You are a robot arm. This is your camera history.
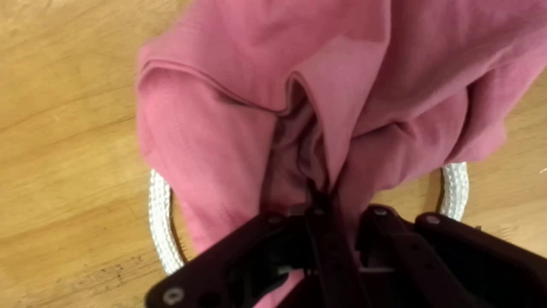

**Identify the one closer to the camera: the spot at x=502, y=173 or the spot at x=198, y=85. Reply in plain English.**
The spot at x=198, y=85 is in front.

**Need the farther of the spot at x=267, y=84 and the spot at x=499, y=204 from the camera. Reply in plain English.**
Farther: the spot at x=499, y=204

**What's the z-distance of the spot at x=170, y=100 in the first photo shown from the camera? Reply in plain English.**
15.4 cm from the camera.

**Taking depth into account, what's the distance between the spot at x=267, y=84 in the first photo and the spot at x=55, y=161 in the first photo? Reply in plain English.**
About 14.9 cm apart.

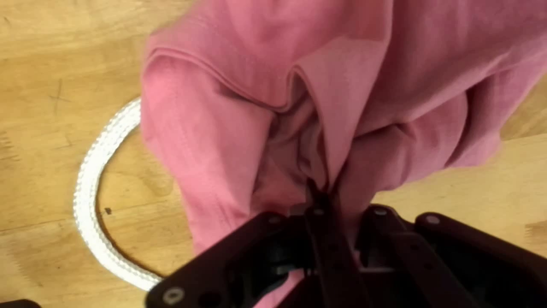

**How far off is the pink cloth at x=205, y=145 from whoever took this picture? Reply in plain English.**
The pink cloth at x=205, y=145 sits about 15.7 cm away.

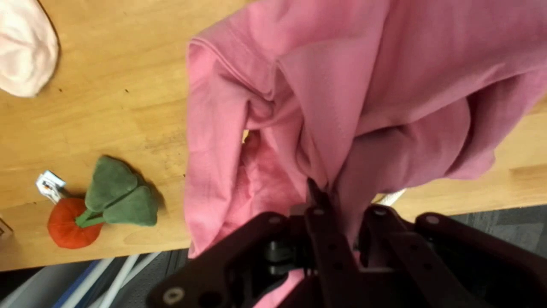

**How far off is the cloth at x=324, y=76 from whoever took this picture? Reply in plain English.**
It's roughly 14.1 cm from the lens.

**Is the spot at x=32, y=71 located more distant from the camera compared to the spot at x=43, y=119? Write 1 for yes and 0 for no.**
0

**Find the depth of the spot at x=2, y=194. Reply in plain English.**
The depth is 53.9 cm.

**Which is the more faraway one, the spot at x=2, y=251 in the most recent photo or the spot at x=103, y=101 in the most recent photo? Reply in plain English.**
I think the spot at x=2, y=251 in the most recent photo.

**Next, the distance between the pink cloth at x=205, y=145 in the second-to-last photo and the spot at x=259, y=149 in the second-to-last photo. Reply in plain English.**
My estimate is 2.7 cm.

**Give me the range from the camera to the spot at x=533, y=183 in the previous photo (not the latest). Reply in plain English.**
About 23.0 cm from the camera.

